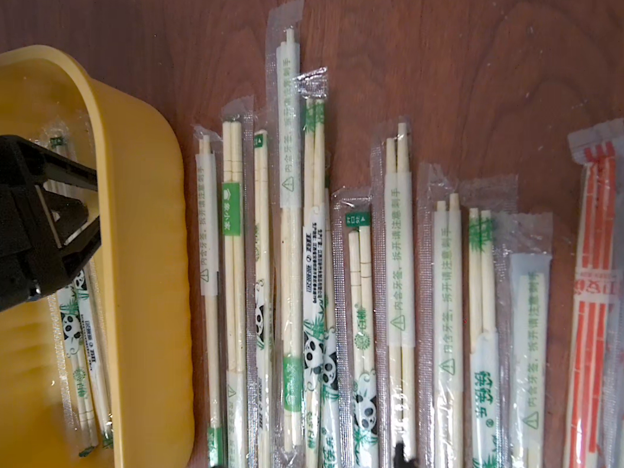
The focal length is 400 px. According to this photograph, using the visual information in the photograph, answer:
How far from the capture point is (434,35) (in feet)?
0.564

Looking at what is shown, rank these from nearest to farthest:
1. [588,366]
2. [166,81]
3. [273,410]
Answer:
[588,366] < [273,410] < [166,81]

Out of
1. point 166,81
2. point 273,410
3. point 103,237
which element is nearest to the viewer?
point 103,237

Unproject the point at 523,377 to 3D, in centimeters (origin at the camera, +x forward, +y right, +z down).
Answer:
(15.3, 8.4, 5.4)

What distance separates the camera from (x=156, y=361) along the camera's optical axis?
0.203 m

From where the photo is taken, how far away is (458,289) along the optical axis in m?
0.166

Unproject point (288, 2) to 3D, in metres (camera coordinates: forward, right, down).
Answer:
(0.202, -0.011, -0.104)

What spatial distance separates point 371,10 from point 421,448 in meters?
0.185

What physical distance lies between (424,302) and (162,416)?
0.147 metres

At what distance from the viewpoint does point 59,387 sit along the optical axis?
276 millimetres

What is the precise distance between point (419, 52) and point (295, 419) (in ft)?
0.566

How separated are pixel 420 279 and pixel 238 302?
0.099 metres

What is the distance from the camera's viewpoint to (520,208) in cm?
15.7

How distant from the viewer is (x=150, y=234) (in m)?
0.203

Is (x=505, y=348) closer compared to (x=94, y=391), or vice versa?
(x=505, y=348)

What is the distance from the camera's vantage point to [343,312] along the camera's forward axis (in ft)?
0.632

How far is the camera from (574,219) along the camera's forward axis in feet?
0.491

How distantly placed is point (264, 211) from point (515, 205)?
117 millimetres

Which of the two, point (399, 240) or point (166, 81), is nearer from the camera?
point (399, 240)

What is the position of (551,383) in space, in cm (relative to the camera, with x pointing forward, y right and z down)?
(15.6, 9.7, 5.7)

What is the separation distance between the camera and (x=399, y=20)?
17.8 centimetres

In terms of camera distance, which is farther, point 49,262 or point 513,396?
point 49,262

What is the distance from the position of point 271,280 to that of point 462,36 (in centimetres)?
13.4
